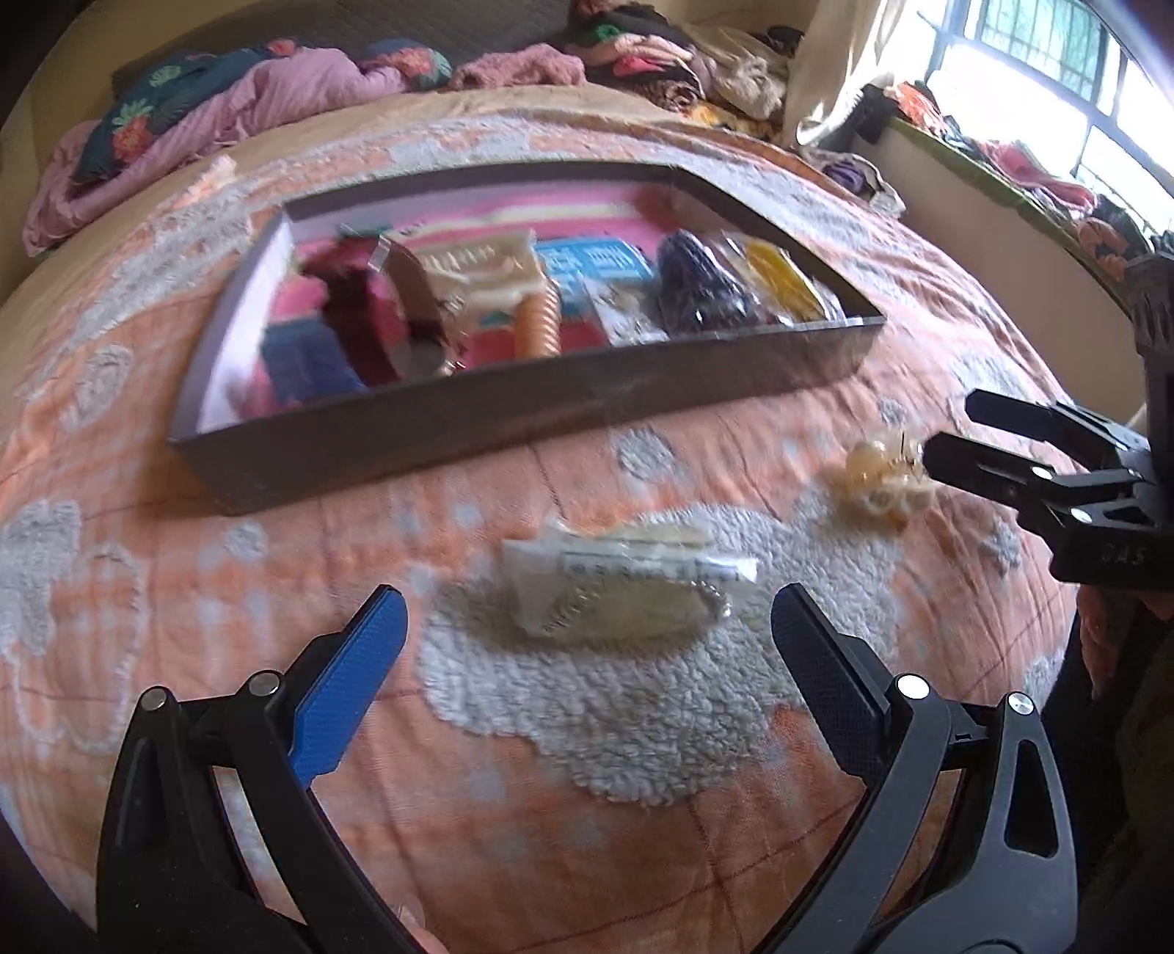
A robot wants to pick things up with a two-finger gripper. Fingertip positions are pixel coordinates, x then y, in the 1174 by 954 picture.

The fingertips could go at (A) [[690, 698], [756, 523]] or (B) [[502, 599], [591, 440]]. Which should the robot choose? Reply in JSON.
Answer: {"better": "A", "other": "blocked"}

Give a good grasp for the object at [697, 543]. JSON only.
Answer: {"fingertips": [[621, 519], [637, 658]]}

